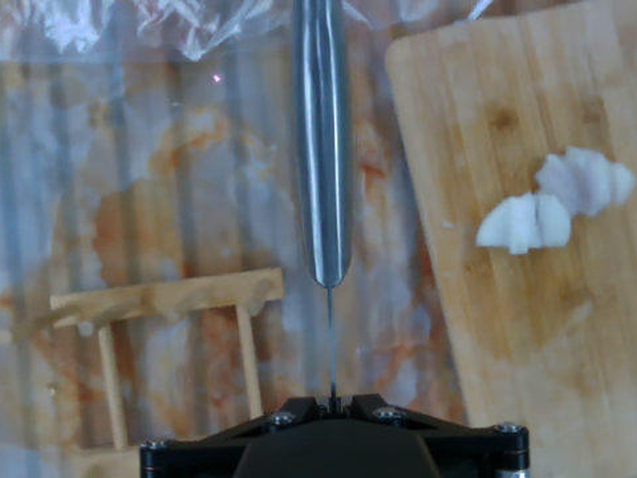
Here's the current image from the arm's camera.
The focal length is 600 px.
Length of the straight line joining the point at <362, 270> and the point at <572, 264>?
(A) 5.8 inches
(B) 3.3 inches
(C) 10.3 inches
(A)

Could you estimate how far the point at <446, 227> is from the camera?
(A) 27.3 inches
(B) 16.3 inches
(B)

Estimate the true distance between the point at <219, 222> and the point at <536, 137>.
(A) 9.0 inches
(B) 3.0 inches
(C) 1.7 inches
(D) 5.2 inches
(A)

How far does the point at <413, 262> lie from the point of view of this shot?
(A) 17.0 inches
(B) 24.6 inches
(A)

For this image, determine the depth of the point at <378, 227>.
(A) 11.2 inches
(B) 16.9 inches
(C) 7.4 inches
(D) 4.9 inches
(B)

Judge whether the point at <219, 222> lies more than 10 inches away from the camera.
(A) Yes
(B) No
(A)

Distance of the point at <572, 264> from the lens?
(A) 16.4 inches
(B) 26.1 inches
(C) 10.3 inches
(A)

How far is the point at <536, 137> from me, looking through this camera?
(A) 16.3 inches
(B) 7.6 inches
(A)

